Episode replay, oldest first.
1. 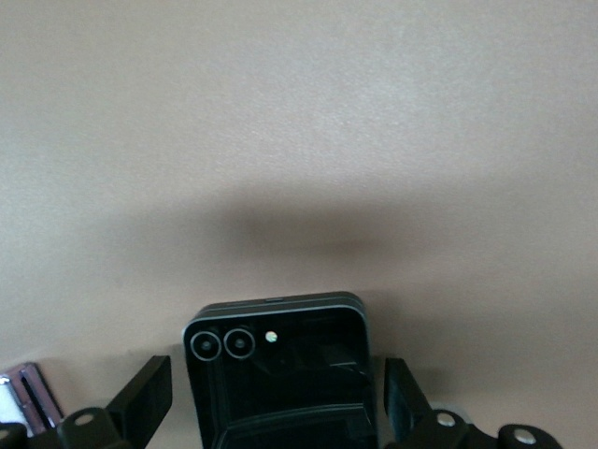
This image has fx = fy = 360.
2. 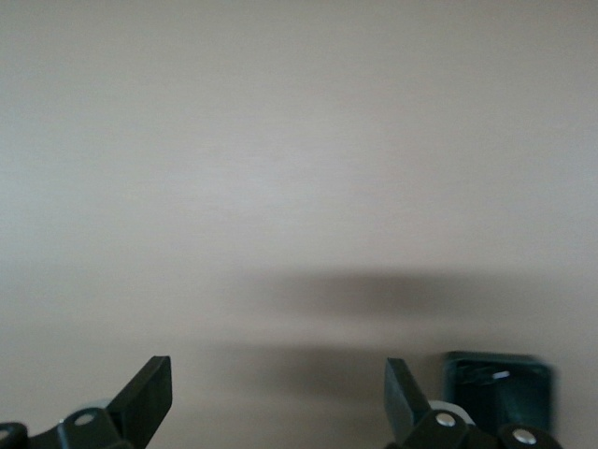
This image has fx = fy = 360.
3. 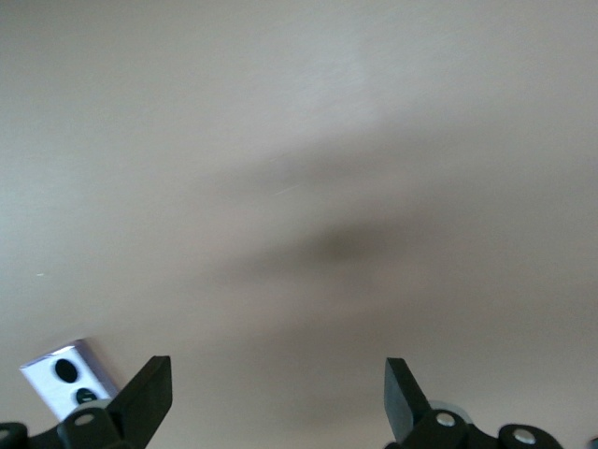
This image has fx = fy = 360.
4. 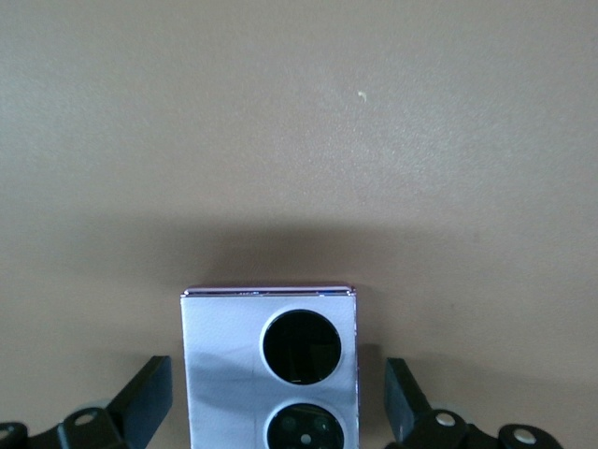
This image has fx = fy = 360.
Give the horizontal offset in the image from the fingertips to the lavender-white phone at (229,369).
2.0 cm to the left

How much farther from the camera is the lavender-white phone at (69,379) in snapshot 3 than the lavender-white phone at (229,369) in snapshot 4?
24.5 cm

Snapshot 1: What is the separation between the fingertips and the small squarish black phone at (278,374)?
2.7 cm

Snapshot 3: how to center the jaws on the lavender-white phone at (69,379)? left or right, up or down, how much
24.7 cm to the left, 12.4 cm down

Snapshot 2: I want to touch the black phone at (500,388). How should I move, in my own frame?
13.9 cm to the right, 4.7 cm down, 6.5 cm forward

